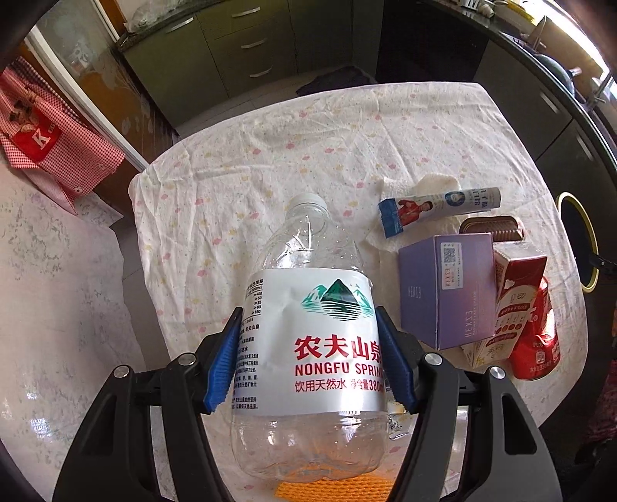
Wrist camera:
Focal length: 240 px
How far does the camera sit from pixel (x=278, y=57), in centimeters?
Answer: I'd say 101.5 cm.
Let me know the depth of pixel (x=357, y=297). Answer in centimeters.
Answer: About 9.4 cm from the camera.
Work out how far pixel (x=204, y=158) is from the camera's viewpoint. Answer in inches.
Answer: About 10.0 in from the camera.
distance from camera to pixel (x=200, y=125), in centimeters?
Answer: Roughly 123.2 cm.
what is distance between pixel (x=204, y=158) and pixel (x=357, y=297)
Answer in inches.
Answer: Around 10.1 in.
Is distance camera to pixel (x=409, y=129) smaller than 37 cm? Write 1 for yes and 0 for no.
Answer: 1
